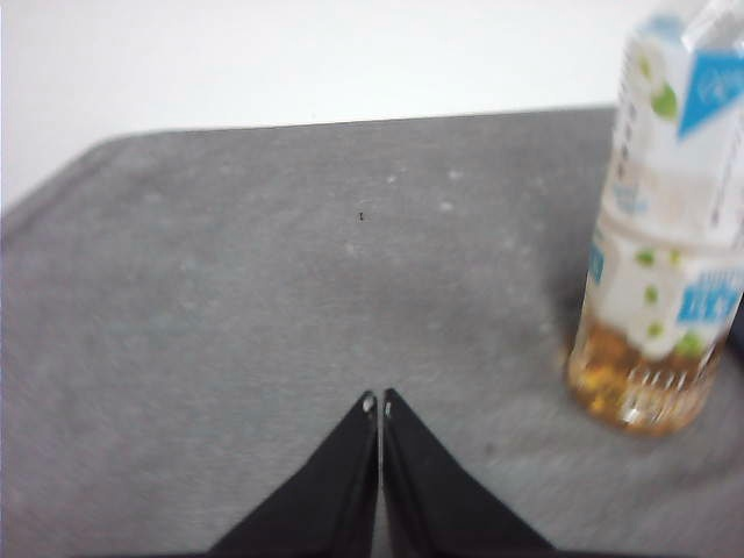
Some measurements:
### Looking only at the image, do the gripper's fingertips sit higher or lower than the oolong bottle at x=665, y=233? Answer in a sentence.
The gripper's fingertips are lower in the image.

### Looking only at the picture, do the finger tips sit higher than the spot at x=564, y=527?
Yes.

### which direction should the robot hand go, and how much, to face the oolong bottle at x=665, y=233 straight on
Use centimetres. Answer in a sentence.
The move is 10.5 cm right and 1.8 cm up.

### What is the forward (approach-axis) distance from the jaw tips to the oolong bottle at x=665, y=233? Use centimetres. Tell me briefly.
8.7 cm ahead.

